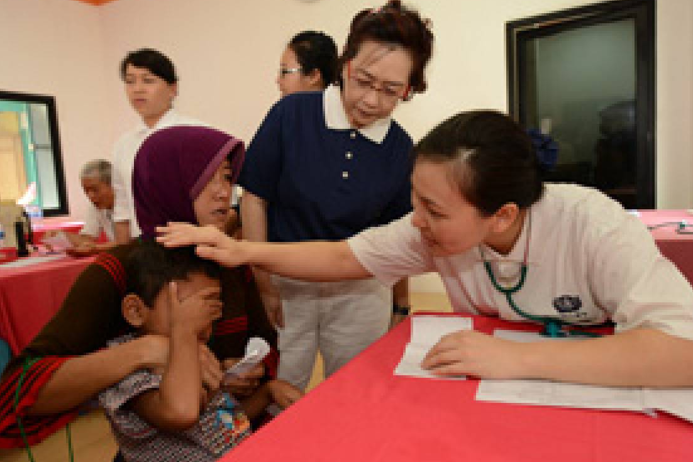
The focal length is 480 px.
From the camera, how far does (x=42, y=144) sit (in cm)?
516

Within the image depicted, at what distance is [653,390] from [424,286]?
3447 millimetres

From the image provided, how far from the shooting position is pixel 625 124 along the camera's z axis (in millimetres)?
3368

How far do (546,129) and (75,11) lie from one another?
5.28 metres

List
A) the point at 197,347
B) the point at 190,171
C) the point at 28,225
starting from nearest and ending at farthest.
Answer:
the point at 197,347, the point at 190,171, the point at 28,225

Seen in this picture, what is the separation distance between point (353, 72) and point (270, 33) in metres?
3.68

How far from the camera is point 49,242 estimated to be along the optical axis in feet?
8.77

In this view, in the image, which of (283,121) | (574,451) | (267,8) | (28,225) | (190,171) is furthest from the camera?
(267,8)

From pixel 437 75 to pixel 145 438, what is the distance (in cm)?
357

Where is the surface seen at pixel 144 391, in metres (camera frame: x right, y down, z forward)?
(-0.35, 0.28, 0.81)

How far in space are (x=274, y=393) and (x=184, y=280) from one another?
0.36 meters

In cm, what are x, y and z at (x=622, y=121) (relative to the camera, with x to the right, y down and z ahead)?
(192, -76, 338)

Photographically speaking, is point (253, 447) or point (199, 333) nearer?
point (253, 447)

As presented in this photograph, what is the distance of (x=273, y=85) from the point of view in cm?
465

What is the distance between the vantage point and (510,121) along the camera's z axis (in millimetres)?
930

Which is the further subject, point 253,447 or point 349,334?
point 349,334

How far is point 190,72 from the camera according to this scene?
5147 millimetres

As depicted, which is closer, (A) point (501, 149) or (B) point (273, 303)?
(A) point (501, 149)

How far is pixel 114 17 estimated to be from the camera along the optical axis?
5.61 m

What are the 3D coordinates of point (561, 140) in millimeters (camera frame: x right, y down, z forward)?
(1627, -687, 3665)

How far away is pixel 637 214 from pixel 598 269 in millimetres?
1935

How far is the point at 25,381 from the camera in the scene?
0.77 meters

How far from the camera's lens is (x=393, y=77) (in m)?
1.27
